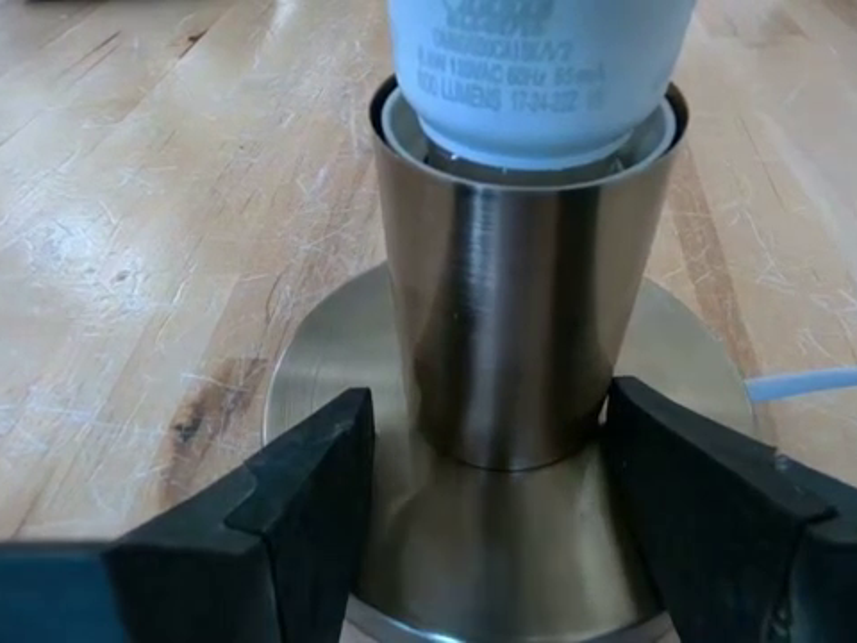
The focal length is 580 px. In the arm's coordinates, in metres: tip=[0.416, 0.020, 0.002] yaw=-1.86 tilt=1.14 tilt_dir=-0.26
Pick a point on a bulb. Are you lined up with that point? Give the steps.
Bulb: pixel (534, 77)
Where the gripper would land if lowered vertically: (489, 420)
Gap right in the picture ~ 0.003 m
Gap up in the picture ~ -0.007 m (as if seen from straight overhead; perspective puts the point's pixel above the landing spot)
Picture right, in the arm's axes = (cos(yaw), sin(yaw)) = (cos(-1.86), sin(-1.86)) = (-0.285, -0.958)
Picture up, in the arm's axes = (-sin(yaw), cos(yaw)) = (0.958, -0.285)
Move = gap right * picture right + gap up * picture up = 0.003 * (-0.285, -0.958) + (-0.007) * (0.958, -0.285) = (-0.008, -0.001) m
New position = tip + move = (0.416, 0.020) + (-0.008, -0.001) = (0.408, 0.019) m
Length of the move = sqrt((-0.008)**2 + (-0.001)**2) = 0.008 m
Lined up (within 0.02 m)? 0.008 < 0.02, so yes
